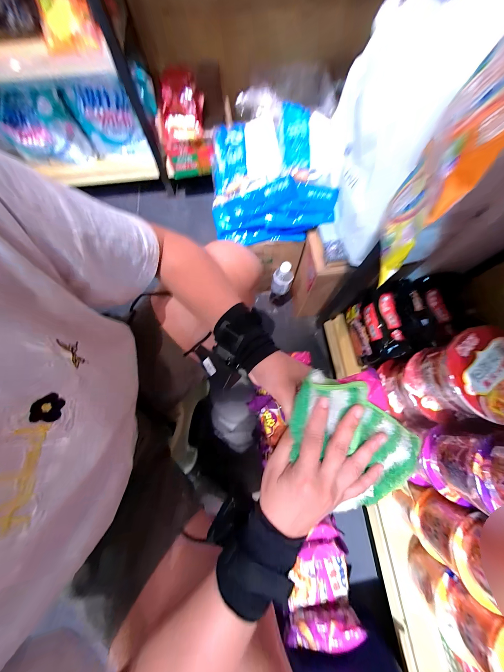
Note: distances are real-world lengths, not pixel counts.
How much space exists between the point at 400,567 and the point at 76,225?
97.7cm

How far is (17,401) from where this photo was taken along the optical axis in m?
0.170

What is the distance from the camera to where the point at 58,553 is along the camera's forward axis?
0.642 ft

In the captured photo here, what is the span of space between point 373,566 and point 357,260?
0.859 meters

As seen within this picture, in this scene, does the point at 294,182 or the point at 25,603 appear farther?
the point at 294,182

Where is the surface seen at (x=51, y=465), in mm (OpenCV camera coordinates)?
(-187, 120, 202)

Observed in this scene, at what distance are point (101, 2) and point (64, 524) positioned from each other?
3.815ft

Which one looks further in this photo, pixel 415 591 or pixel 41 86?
pixel 41 86

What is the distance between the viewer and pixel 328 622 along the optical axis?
49.7 cm

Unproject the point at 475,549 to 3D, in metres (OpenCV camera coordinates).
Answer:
(0.350, 0.334, 0.340)

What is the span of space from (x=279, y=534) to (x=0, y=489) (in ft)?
0.784

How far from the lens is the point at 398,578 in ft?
1.838

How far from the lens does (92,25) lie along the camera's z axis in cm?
61.6

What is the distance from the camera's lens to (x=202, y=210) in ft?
3.481

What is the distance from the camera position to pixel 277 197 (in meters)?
0.524

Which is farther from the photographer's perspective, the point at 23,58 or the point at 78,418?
the point at 23,58

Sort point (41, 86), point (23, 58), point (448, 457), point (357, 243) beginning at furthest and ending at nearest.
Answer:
point (41, 86) > point (23, 58) > point (357, 243) > point (448, 457)

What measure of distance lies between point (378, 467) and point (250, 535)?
0.155 m

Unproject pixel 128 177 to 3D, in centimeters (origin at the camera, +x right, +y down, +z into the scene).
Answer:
(-55.4, -71.0, 97.1)

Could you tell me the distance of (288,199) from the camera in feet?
1.722

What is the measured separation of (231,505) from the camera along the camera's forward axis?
259mm

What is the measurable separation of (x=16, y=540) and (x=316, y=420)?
26.0cm

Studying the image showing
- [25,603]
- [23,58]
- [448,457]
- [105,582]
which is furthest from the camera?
[23,58]
